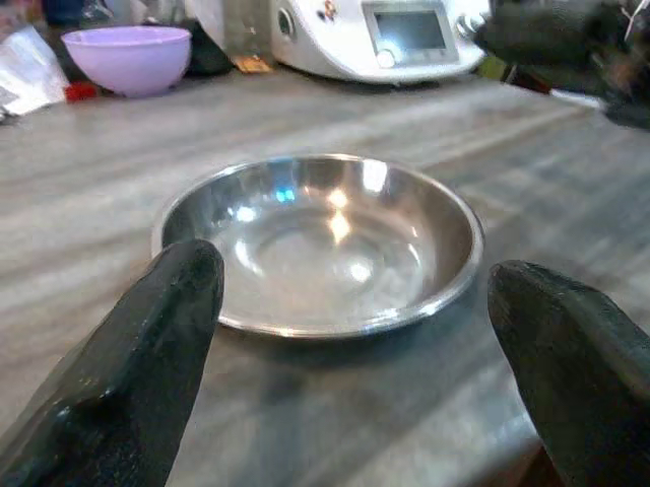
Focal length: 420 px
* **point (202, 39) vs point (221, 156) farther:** Point (202, 39).
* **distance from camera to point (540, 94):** 0.529 metres.
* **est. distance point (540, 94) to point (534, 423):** 0.552 metres.
